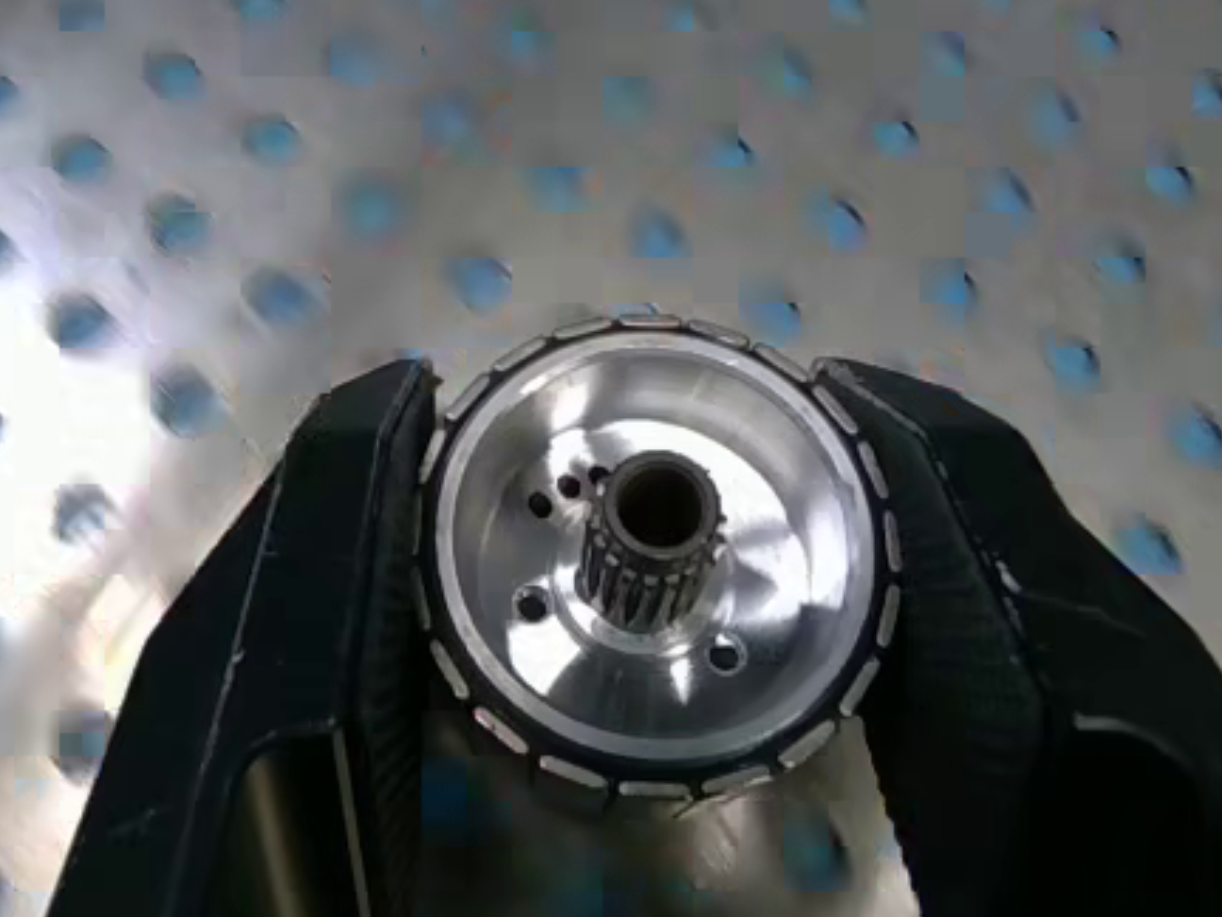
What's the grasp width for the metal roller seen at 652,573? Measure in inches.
1.3
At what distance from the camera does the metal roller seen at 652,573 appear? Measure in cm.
8.0
